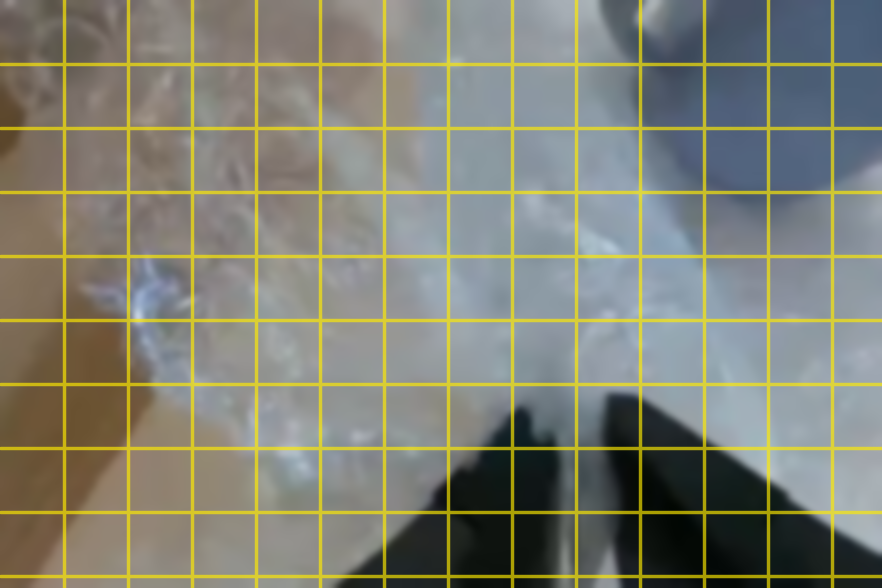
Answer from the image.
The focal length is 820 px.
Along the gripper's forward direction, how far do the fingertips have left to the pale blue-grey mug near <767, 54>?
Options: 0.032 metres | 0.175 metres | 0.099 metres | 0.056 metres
0.099 metres
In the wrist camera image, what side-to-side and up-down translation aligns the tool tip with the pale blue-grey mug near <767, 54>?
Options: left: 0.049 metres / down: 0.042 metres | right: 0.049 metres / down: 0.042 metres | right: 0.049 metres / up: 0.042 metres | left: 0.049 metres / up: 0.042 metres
right: 0.049 metres / up: 0.042 metres
